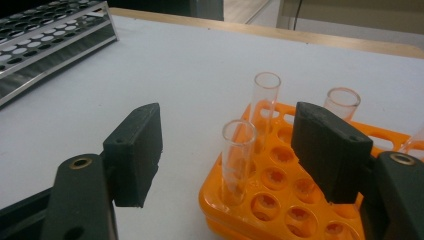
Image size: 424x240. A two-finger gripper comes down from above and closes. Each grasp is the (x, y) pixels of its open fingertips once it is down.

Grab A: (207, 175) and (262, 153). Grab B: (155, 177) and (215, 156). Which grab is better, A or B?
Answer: A

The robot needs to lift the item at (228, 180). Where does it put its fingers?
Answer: [[218, 146], [261, 192]]

